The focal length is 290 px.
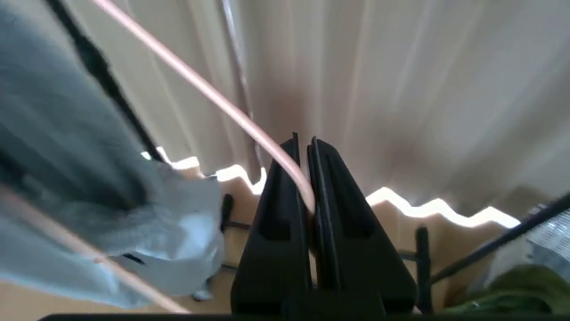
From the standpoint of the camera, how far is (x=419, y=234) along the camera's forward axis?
95.2cm

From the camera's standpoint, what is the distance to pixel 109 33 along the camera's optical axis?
0.595m

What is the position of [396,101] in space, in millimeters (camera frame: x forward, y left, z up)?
(669, -261, 135)

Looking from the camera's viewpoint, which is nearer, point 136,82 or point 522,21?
point 522,21

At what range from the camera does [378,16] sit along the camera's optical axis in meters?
0.510

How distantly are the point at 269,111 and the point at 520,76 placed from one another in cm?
54.7

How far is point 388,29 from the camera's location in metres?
0.526

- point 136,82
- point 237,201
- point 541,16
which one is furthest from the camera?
point 237,201

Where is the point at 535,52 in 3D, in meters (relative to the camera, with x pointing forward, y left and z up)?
(0.515, -0.453, 0.193)

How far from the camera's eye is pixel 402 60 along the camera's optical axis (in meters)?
0.576

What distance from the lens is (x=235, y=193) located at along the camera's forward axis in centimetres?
107.0

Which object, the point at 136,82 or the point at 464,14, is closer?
the point at 464,14

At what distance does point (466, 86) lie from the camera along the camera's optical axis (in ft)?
1.992

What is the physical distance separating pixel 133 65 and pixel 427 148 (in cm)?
78.2

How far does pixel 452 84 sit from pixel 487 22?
0.467 ft

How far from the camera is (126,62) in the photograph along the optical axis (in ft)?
2.139

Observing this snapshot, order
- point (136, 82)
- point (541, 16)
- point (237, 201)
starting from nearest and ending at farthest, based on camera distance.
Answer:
point (541, 16) < point (136, 82) < point (237, 201)

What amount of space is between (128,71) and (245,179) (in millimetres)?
543

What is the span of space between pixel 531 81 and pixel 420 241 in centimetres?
56.5

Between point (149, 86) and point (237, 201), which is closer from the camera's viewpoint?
point (149, 86)

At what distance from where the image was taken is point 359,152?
0.865m

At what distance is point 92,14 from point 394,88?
0.640 meters

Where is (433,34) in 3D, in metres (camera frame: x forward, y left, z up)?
(0.519, -0.270, 0.226)
